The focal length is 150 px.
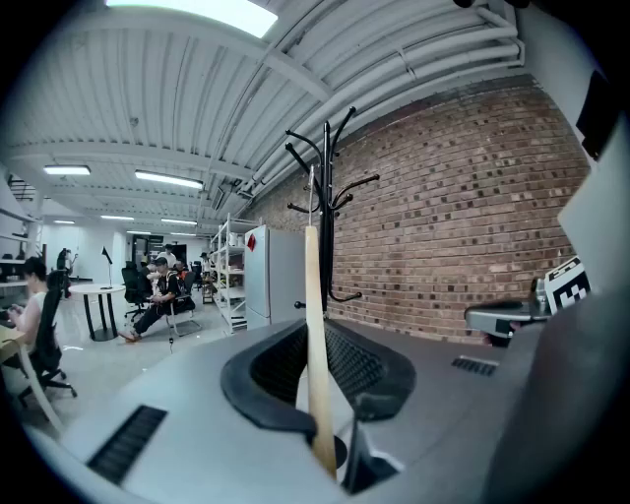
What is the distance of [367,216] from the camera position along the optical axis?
125.8 centimetres

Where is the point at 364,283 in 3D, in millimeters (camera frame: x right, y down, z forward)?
(425, 294, 1234)

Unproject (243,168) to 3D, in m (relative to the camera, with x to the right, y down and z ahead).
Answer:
(-1.406, -1.595, 2.533)

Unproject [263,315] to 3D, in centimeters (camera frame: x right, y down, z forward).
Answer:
(-48.8, 61.2, 128.2)

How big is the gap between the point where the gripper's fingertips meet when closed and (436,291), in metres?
1.106

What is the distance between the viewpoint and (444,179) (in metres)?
0.806

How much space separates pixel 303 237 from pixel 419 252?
1159mm

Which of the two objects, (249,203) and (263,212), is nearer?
(263,212)

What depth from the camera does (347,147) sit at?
1.465 meters

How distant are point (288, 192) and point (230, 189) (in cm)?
168.2

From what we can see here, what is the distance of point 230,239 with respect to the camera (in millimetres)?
2398

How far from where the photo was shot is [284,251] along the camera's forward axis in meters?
1.464

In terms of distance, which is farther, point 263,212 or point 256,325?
point 263,212

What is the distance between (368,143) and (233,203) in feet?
11.311

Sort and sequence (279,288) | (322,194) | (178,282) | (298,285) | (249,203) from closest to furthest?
(322,194) → (279,288) → (298,285) → (178,282) → (249,203)

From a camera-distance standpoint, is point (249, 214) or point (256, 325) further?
point (249, 214)

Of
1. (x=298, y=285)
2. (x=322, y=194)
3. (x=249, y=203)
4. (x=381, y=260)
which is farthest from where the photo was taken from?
(x=249, y=203)

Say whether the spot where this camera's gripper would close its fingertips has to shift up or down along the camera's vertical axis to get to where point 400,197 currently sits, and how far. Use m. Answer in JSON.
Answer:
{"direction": "up", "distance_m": 0.475}

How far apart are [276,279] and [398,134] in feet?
5.800

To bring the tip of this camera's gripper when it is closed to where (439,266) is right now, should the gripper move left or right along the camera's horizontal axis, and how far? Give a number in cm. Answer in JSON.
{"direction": "right", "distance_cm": 82.6}

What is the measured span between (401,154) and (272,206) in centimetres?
221.0

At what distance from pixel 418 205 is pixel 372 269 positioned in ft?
2.040

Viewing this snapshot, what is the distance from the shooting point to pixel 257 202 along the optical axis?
325.3 centimetres

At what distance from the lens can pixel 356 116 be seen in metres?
1.210

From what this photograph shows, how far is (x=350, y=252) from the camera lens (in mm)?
1363

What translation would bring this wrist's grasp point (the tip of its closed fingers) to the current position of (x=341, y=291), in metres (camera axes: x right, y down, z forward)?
(0.240, 0.353, 1.293)

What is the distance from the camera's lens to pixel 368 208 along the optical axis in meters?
1.256
